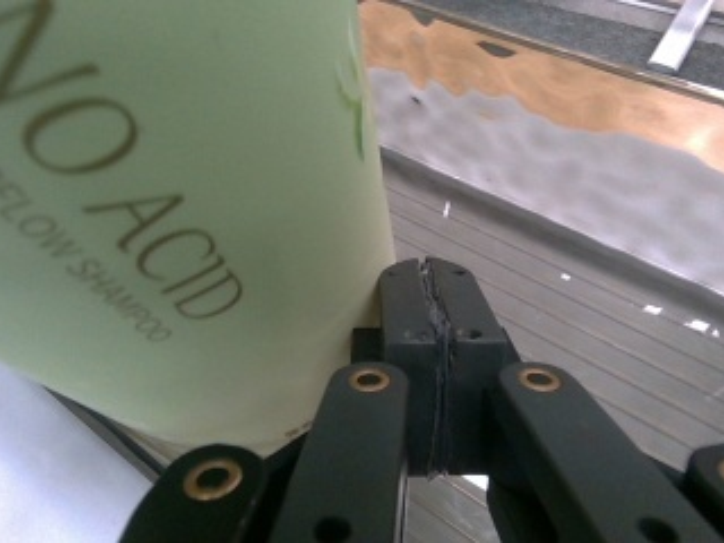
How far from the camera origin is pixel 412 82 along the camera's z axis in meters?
0.190

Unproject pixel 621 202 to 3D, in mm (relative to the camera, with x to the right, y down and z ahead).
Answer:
(94, -25, 174)

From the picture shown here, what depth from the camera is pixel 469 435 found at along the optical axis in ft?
0.262

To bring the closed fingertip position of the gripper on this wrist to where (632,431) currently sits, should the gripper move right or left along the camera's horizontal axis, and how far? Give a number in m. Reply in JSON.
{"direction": "right", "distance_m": 0.075}

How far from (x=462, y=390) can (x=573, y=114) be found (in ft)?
0.385

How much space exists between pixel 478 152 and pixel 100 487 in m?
0.184

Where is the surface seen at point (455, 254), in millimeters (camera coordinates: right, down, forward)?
(38, -7, 197)

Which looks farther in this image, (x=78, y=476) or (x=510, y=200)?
(x=510, y=200)

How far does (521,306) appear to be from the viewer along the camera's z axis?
0.183 m

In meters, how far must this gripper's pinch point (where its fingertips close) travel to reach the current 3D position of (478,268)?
0.088

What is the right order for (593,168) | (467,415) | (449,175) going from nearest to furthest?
(467,415) → (593,168) → (449,175)

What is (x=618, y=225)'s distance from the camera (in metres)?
0.182

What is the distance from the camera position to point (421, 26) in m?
0.168

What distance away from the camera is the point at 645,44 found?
3.909 ft

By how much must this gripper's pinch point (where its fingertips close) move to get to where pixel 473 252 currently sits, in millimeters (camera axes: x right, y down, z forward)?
(32, -14, 85)

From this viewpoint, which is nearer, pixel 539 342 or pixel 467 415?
pixel 467 415

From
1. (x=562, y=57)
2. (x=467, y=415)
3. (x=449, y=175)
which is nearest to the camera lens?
(x=467, y=415)

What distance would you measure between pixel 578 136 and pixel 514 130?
2.4 cm

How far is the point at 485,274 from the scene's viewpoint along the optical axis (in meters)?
0.191

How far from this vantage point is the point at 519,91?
0.164m

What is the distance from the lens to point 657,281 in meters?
0.181

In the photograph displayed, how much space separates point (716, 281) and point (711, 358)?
0.029 m

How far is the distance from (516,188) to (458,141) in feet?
0.102

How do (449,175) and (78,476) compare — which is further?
(449,175)

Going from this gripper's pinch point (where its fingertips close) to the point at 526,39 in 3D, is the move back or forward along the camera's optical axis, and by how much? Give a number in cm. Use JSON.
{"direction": "forward", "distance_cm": 3.6}

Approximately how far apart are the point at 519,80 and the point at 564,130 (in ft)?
0.076

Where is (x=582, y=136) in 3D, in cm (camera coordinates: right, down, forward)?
(7.4, -4.5, 16.2)
